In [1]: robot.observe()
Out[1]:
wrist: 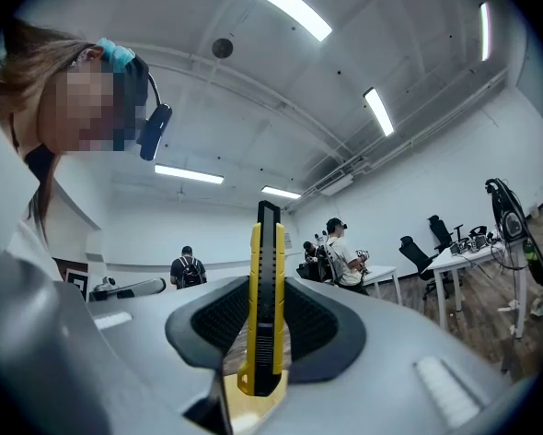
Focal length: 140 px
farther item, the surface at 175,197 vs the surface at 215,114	The surface at 175,197
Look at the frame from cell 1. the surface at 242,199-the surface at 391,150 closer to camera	The surface at 391,150
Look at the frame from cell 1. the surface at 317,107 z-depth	197 centimetres
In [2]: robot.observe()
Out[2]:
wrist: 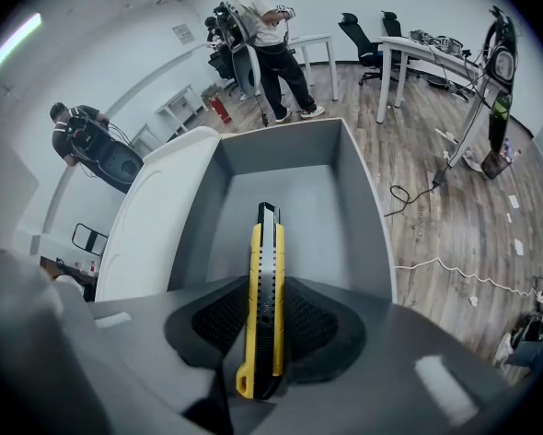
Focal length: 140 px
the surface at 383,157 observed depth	78 centimetres
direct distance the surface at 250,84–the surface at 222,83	291 centimetres
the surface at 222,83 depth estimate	249 centimetres
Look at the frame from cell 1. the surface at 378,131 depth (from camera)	248 centimetres
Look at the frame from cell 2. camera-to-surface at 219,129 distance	171 centimetres
